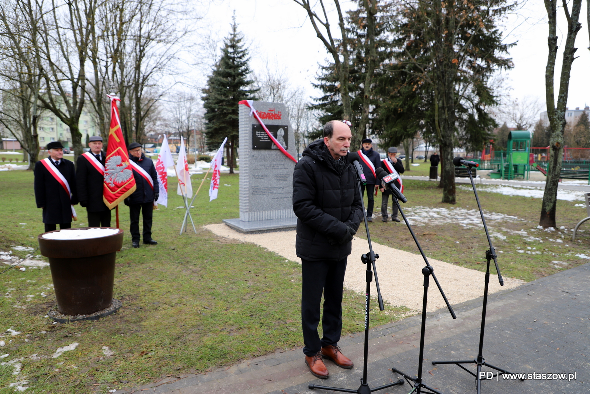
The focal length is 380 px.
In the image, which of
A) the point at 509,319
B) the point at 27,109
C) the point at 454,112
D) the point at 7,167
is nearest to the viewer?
the point at 509,319

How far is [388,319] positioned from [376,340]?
1.81ft

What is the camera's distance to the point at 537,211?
1219 cm

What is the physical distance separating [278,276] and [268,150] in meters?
4.53

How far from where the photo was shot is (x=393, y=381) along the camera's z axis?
309 cm

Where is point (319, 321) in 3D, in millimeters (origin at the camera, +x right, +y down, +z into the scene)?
(213, 1094, 3324)

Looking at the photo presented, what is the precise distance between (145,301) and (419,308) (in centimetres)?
347

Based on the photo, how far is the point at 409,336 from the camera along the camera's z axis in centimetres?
391

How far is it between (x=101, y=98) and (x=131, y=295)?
17.9m

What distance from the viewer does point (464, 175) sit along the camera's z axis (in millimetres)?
26812

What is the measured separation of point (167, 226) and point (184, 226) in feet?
2.11

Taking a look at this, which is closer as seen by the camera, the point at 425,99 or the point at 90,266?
the point at 90,266

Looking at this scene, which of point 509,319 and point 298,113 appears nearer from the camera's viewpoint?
point 509,319

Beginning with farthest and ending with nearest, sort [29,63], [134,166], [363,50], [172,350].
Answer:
[363,50] > [29,63] > [134,166] > [172,350]

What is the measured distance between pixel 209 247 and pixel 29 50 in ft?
31.8

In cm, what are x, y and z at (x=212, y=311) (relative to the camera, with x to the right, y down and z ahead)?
(-98, 136, 448)

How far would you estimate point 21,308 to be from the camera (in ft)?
14.8

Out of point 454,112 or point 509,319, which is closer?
point 509,319

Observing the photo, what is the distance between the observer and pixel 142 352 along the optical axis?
11.5ft

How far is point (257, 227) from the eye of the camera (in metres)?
9.27

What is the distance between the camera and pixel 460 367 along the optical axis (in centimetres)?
334

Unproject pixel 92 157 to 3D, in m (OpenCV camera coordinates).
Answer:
(-3.43, -0.67, 6.39)

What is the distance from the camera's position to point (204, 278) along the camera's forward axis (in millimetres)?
5750
